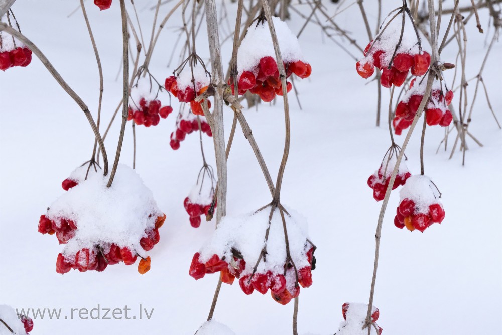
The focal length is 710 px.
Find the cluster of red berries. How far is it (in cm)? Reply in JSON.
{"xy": [98, 251], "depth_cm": 38.2}
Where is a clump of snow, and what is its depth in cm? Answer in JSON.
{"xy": [107, 211], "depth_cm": 38.0}
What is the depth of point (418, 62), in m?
0.370
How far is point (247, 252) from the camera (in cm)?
34.1
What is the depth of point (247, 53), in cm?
38.0
